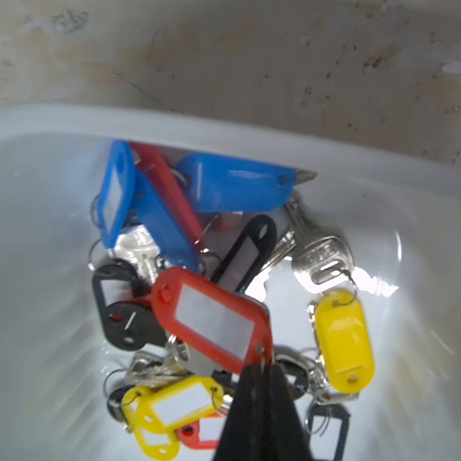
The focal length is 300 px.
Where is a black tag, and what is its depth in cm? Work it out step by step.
Pixel: (241, 265)
Edges: (233, 244), (262, 264)
Span in the image = √((262 − 233)² + (264 − 244)²) = 35 px
True span ≈ 1.5 cm
Distance = focal length × true span ÷ span in the image = 300 × 1.5 ÷ 35 = 12.9 cm
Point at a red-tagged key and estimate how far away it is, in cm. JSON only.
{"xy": [154, 166], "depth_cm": 11.3}
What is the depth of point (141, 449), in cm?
17.9
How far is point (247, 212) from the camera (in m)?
0.122
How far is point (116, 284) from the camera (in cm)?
13.6
